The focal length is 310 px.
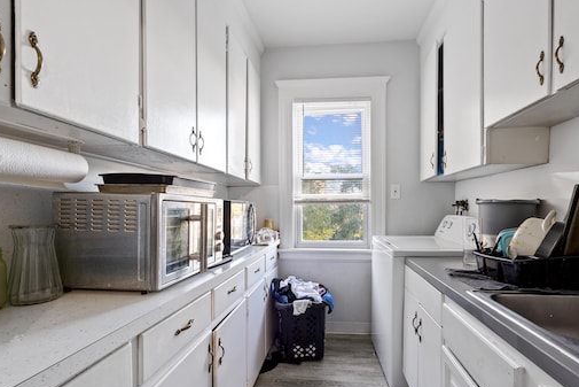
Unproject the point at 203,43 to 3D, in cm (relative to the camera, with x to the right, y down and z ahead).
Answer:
(-46, -80, 167)

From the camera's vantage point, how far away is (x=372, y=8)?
2422 mm

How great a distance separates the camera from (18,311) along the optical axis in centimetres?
80

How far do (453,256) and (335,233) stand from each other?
1275mm

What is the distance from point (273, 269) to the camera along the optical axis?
256 cm

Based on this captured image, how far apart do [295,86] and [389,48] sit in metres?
0.92

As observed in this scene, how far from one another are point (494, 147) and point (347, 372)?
5.67ft

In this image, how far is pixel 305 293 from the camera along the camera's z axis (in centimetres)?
239

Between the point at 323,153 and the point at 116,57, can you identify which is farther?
the point at 323,153

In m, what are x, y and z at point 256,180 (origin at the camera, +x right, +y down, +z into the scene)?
(-0.30, -0.11, 2.75)

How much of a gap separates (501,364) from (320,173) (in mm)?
2291

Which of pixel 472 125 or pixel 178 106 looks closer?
pixel 178 106

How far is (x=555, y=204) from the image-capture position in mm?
1474

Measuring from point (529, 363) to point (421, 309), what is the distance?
88 centimetres

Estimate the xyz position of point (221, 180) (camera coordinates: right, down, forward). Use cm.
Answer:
(-57, -10, 259)

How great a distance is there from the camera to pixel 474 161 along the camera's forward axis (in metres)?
1.70

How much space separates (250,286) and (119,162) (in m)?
0.97

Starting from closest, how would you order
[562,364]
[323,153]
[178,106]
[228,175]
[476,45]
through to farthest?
1. [562,364]
2. [178,106]
3. [476,45]
4. [228,175]
5. [323,153]

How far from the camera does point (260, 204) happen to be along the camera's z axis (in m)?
2.97

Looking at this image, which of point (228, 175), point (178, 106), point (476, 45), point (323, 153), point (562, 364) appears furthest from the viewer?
point (323, 153)

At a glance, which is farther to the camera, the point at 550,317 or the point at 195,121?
the point at 195,121

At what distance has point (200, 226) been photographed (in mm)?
1314

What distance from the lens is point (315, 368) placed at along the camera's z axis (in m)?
2.21
